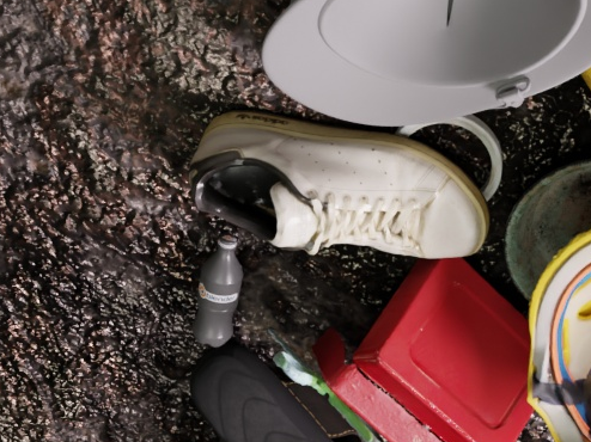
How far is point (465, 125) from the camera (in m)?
0.876
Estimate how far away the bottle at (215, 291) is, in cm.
96.1
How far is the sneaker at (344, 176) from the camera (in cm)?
85.0
